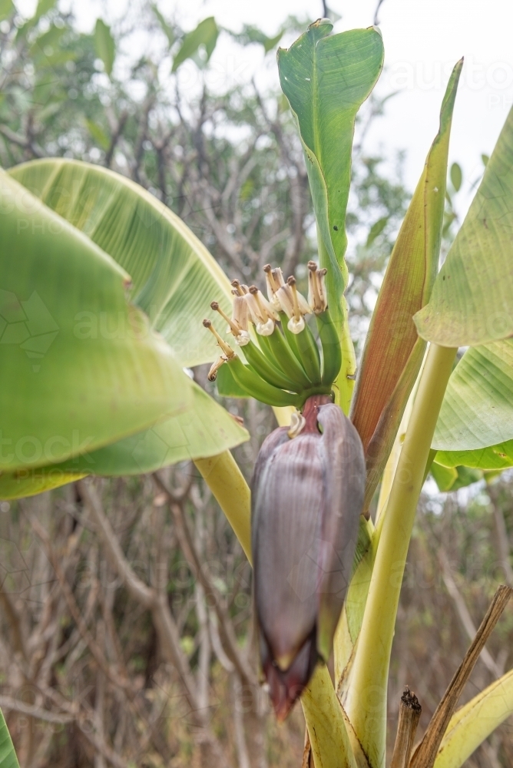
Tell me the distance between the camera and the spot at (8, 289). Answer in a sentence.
The camera's distance to the spot at (8, 289) comes out to 52.2 cm.
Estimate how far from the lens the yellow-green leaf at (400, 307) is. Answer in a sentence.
The camera is separated from the yellow-green leaf at (400, 307) by 72.5 cm.
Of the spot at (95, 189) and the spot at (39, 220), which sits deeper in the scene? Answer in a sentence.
Of the spot at (95, 189) and the spot at (39, 220), the one sitting further away is the spot at (95, 189).
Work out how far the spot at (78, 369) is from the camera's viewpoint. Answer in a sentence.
The spot at (78, 369) lies at roughly 50.3 cm from the camera.
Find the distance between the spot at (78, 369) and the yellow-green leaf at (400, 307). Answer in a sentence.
The actual distance between the spot at (78, 369) and the yellow-green leaf at (400, 307) is close to 33.4 cm.
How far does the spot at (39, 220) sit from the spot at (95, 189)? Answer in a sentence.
The distance from the spot at (95, 189) to the spot at (39, 220) is 44.6 cm.
